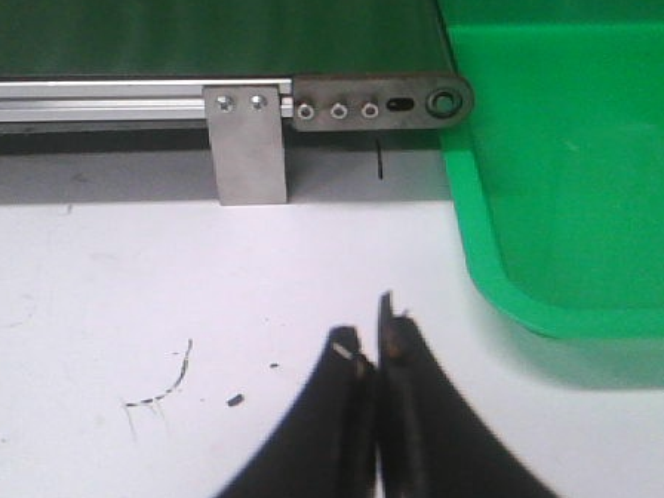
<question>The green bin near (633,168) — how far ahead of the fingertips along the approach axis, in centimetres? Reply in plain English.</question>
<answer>The fingertips would draw even with the green bin near (633,168) after a forward move of 26.9 centimetres.</answer>
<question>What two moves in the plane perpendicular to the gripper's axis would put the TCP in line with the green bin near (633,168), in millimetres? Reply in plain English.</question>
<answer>In the gripper frame, pointing the fingers straight at the green bin near (633,168) calls for a shift of 139 millimetres to the right and 60 millimetres down.</answer>
